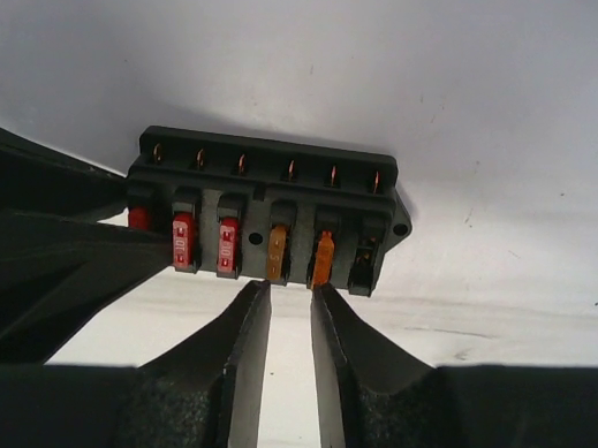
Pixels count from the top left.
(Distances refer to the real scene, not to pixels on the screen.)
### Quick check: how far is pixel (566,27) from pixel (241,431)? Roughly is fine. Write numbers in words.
fifteen centimetres

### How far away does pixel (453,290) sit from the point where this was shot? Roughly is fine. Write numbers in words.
twenty centimetres

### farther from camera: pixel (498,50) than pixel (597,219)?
no

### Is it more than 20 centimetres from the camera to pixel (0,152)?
no

